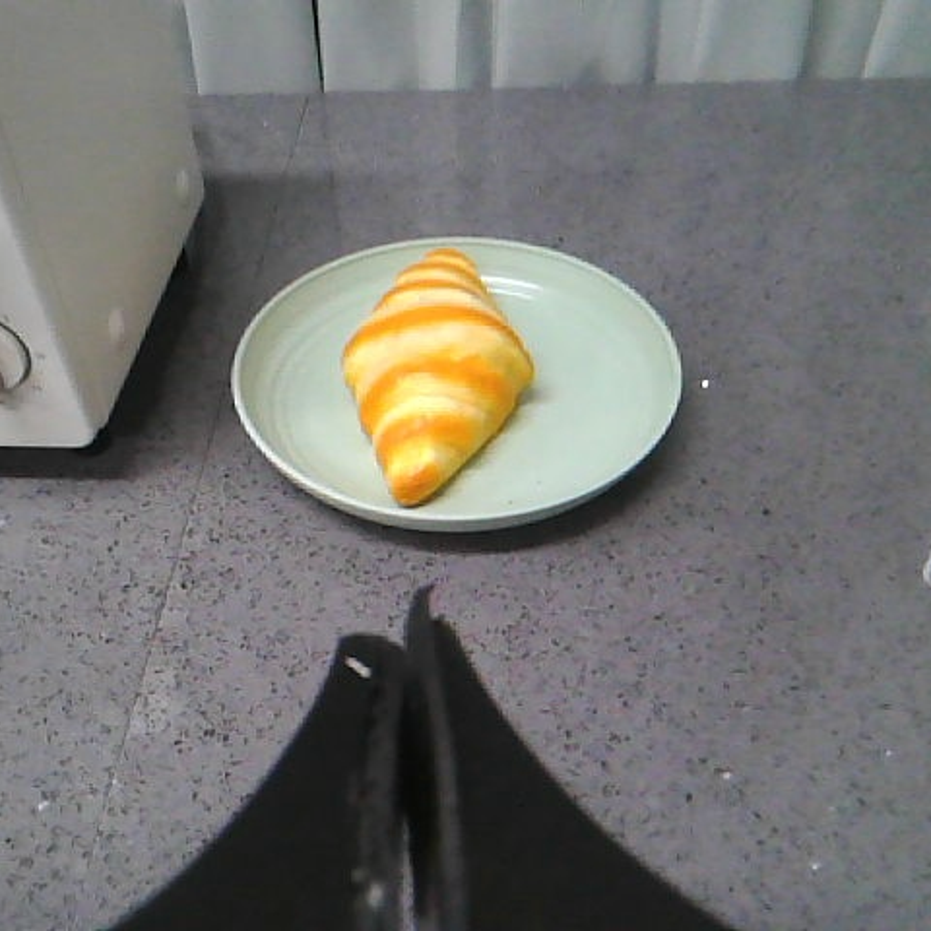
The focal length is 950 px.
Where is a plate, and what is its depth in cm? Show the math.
Location: (596, 408)
Opposite edges: (231, 384), (679, 384)
Size in pixels = 679 − 231 = 448 px
Real size ≈ 19.2 cm
Depth = focal length × real size / size in pixels = 950 × 19.2 / 448 = 40.7 cm
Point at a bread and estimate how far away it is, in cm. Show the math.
Location: (437, 367)
Opposite edges: (360, 417), (509, 326)
Size in pixels = √((509 − 360)² + (417 − 326)²) = 175 px
Real size ≈ 7.4 cm
Depth = focal length × real size / size in pixels = 950 × 7.4 / 175 = 40.2 cm
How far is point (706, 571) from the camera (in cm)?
36.6
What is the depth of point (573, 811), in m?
0.075
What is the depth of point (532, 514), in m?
0.358
